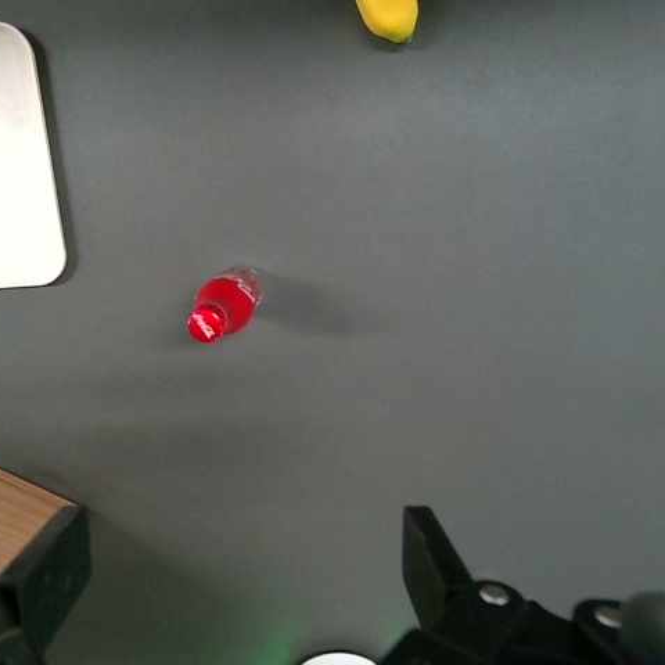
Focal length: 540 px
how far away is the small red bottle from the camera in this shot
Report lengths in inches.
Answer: 17.1 inches
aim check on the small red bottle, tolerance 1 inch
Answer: no
